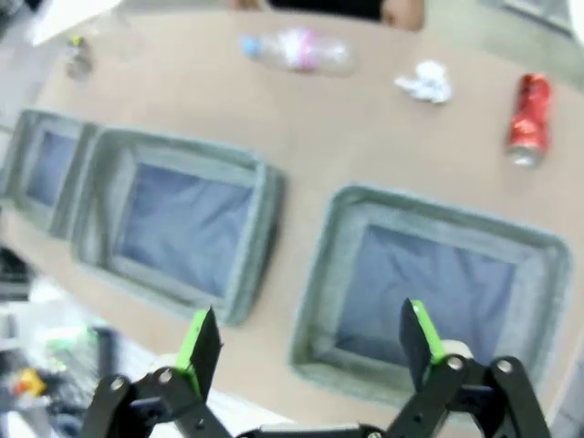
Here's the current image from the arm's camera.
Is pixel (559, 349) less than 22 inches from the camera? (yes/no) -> yes
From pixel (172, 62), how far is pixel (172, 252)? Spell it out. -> fourteen inches
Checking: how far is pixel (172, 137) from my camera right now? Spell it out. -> sixteen inches
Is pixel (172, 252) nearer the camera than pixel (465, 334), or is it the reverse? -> pixel (465, 334)
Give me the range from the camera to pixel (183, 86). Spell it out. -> twenty inches
